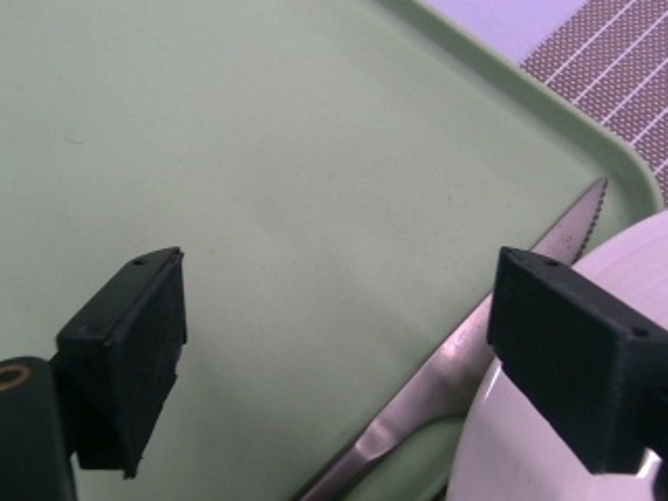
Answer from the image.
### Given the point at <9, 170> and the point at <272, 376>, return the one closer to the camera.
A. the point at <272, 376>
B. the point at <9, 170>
A

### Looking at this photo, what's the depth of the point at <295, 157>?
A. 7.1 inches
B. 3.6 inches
A

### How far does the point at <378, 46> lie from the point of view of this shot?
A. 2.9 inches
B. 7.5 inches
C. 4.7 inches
B

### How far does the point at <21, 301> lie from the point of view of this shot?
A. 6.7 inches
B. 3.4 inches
A

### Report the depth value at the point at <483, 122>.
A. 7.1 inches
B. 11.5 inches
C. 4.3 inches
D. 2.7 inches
A

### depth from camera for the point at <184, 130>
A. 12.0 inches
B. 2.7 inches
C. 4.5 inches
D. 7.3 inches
D

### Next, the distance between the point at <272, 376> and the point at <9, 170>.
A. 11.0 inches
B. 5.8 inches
B

